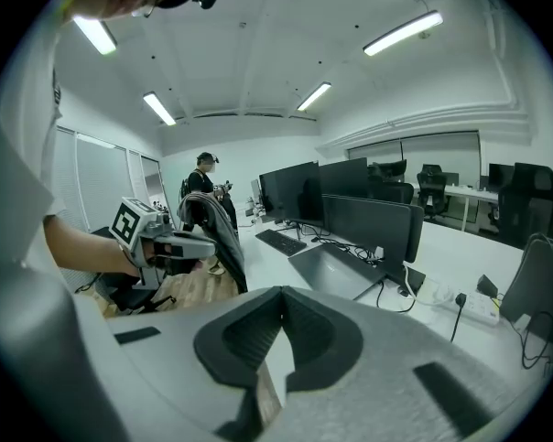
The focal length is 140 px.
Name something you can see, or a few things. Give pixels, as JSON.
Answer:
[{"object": "person", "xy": [204, 176]}]

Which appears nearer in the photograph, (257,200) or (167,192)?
(257,200)

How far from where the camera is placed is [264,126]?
13.013 ft

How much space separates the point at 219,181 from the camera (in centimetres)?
376.3

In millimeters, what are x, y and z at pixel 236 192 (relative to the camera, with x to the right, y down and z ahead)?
(-1179, -838, 3954)

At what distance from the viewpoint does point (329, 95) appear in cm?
303.1

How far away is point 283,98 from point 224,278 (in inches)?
184.35

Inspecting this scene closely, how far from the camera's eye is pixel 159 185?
10.030ft

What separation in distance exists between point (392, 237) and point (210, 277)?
2.220m

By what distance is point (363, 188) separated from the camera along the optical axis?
74.4 centimetres

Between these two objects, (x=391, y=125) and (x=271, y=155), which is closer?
(x=391, y=125)

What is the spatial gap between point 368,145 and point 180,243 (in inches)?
183.96

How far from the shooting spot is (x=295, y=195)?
86.4 cm

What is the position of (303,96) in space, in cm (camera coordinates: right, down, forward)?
(74.0, -353.3, 306.5)

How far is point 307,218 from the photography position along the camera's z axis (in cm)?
83.5

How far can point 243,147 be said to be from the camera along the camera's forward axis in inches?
152.03

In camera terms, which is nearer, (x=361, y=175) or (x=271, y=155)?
(x=361, y=175)

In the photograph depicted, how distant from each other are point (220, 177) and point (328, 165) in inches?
138.71
